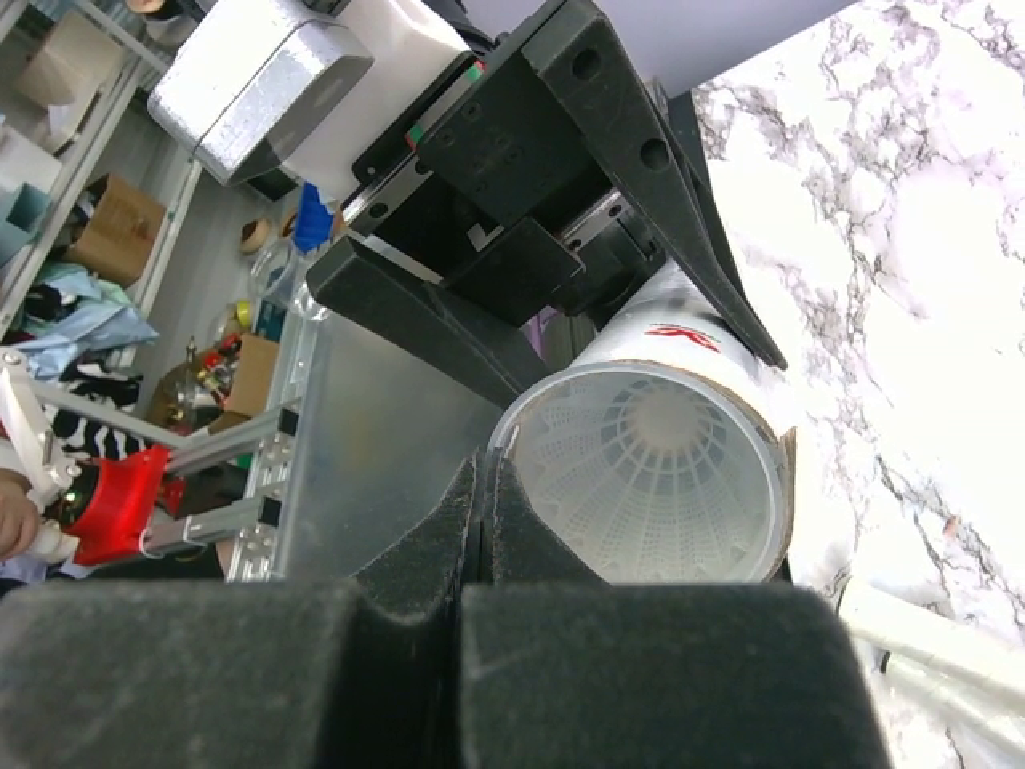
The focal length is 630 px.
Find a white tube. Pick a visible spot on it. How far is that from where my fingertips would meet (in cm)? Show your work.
Where the fingertips would meet: at (491, 471), depth ≈ 14.9 cm
White tube: at (902, 628), depth ≈ 30.7 cm
Forward = object depth - fingertip depth = 30.7 - 14.9 = 15.8 cm
Right of the fingertips ≈ 19.7 cm
Down from the fingertips ≈ 10.0 cm
Straight-line distance = sqrt(forward^2 + right^2 + down^2) = sqrt(15.8^2 + 19.7^2 + 10.0^2) = 27.2 cm
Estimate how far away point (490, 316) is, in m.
0.244
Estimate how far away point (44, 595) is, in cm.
3.4
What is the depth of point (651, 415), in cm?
18.6
